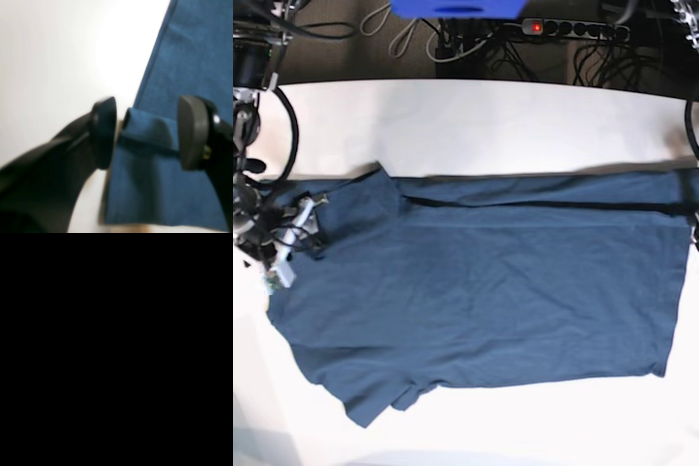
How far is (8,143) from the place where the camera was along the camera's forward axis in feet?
0.517

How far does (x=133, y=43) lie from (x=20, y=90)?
0.335ft

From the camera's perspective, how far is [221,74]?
0.165m

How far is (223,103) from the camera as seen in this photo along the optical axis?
0.539 ft

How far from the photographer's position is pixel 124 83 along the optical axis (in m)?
0.161

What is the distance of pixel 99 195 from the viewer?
15.9cm

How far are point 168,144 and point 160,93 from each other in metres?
0.048

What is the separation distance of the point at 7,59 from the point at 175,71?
0.143 meters

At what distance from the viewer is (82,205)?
0.159 m

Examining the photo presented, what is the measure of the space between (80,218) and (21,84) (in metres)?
0.122

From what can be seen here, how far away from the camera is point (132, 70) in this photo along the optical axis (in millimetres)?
161

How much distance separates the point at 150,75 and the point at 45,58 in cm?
9.0

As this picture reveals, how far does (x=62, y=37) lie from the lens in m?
0.160

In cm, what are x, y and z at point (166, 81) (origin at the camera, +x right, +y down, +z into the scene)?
(4.8, -3.3, 16.1)

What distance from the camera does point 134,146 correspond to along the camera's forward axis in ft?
0.499

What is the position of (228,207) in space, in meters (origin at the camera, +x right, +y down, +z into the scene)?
(0.051, 0.042, 0.073)

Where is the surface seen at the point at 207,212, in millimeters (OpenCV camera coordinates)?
(90, 95, 158)

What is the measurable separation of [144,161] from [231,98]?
11.1 centimetres
